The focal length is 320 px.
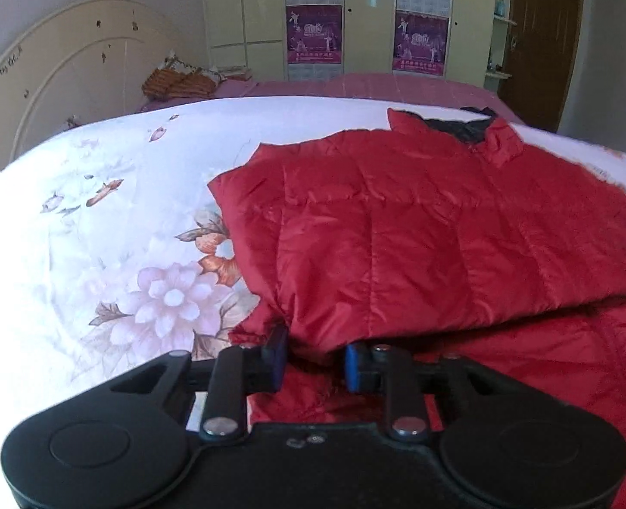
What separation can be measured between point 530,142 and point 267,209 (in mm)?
423

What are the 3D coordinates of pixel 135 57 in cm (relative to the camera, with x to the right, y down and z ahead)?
(-79.2, -87.1, 104.2)

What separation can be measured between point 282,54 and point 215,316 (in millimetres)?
2172

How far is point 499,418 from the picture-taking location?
0.056 m

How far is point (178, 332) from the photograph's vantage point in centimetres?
15.9

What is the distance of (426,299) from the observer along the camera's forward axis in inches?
5.29

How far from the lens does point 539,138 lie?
391 mm

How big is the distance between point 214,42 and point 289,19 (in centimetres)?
53.4

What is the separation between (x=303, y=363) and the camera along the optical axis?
134 mm

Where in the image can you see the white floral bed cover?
[108,224]

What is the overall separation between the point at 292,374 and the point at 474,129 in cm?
35.7

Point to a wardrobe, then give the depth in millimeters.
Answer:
(324,22), 1669 millimeters

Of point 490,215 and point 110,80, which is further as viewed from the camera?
point 110,80

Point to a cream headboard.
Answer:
(57, 78)

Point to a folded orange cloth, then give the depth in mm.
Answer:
[178, 80], 1265 mm

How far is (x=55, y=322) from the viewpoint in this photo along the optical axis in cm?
15.5

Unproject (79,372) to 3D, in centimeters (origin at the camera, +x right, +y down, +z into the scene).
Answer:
(-13.2, 6.5, 13.4)

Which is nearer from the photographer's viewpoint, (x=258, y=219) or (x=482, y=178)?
(x=258, y=219)

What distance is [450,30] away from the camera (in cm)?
160.1

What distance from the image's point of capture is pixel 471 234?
7.12 inches

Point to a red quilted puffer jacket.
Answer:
[410,233]

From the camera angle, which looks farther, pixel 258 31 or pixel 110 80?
pixel 258 31

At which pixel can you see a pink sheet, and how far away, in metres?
[367, 84], 1.397 metres
